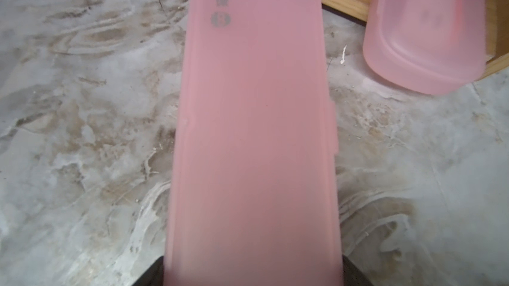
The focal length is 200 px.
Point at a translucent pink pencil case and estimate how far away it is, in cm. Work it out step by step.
Location: (424, 39)
Edge pixels: (365, 33), (485, 33)
Size in pixels = 485 - 365 = 120 px
True size ~ 8.1 cm
Distance = focal length * true size / size in pixels = 200 * 8.1 / 120 = 13.5 cm
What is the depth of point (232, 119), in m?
0.096
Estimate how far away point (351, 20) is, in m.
0.180
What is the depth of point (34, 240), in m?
0.116
